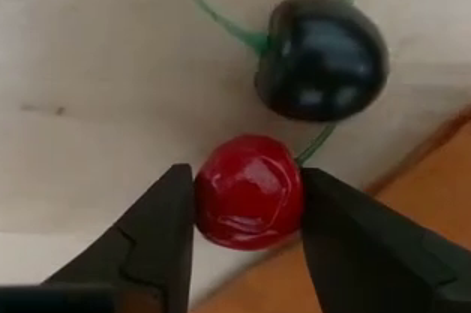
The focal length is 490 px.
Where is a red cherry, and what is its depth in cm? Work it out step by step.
Position in the image: (249, 177)
Edges: (249, 135), (249, 249)
Size in the image = 249 − 135 = 114 px
Physical size ≈ 2.3 cm
Distance = focal length × physical size / size in the image = 490 × 2.3 / 114 = 9.9 cm
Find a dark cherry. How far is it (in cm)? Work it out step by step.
Position in the image: (323, 63)
Edges: (268, 45), (385, 75)
Size in the image = √((385 − 268)² + (75 − 45)²) = 121 px
Physical size ≈ 2.3 cm
Distance = focal length × physical size / size in the image = 490 × 2.3 / 121 = 9.3 cm
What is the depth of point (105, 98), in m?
0.117
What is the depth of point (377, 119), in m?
0.113
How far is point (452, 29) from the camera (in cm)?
10.6
